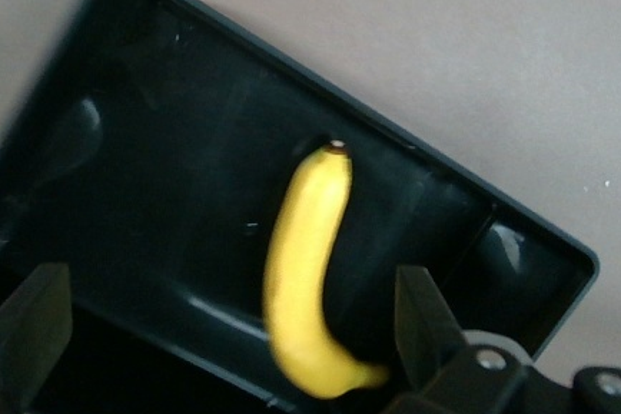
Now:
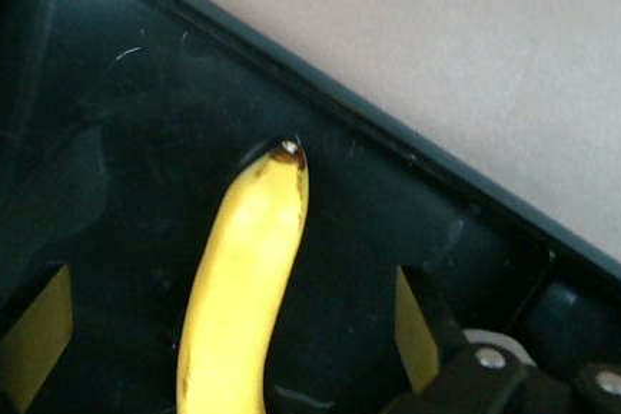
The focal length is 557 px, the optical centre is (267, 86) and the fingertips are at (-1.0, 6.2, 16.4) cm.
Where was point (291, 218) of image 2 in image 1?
[340, 188]
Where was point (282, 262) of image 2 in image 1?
[335, 215]
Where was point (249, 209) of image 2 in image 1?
[314, 184]
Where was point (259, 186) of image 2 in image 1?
[320, 169]
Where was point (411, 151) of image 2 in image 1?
[408, 143]
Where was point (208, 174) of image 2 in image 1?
[280, 160]
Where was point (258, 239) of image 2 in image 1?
[321, 202]
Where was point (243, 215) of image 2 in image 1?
[311, 187]
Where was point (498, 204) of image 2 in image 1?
[462, 176]
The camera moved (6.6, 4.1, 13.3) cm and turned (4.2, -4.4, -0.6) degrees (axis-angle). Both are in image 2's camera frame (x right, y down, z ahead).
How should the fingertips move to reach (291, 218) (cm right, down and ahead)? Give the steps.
Same point in image 1: (340, 188)
Lens distortion: small
Corrected for the turn = (340, 188) rotated by (-4.2, 4.4, 0.6) degrees = (384, 234)
Shift in x = 384 - 291 = 93 px
Pixels from centre = 384 - 267 = 117 px
Depth = (focal length · move right - pixels from centre · move ahead) / shift = (557 · 6.6 - 117 · 13.3) / 93 = (3676.2 - 1556.1) / 93 = 2120.1 / 93 = 22.8 cm
Right of the camera = (x - centre x) · depth / focal length = (291 - 267) · 22.8 / 557 = 1.0 cm
Down from the camera = (y - centre y) · depth / focal length = (218 - 86) · 22.8 / 557 = 5.4 cm
Offset = (right, down, depth) - fingertips = (1.0, 5.4, 22.8) - (-1.0, 6.2, 16.4) = (2.0, -0.8, 6.4) cm
Is that point where the fingertips would close? no
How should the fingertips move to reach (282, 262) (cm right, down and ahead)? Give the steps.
Same point in image 1: (335, 215)
Lens distortion: small
Corrected for the turn = (335, 215) rotated by (-4.2, 4.4, 0.6) degrees = (379, 262)
Shift in x = 379 - 282 = 97 px
Pixels from centre = 379 - 267 = 112 px
Depth = (focal length · move right - pixels from centre · move ahead) / shift = (557 · 6.6 - 112 · 13.3) / 97 = (3676.2 - 1489.6) / 97 = 2186.6 / 97 = 22.5 cm
Right of the camera = (x - centre x) · depth / focal length = (282 - 267) · 22.5 / 557 = 0.6 cm
Down from the camera = (y - centre y) · depth / focal length = (262 - 86) · 22.5 / 557 = 7.1 cm
Offset = (right, down, depth) - fingertips = (0.6, 7.1, 22.5) - (-1.0, 6.2, 16.4) = (1.6, 0.9, 6.1) cm
Is that point where the fingertips would close? no
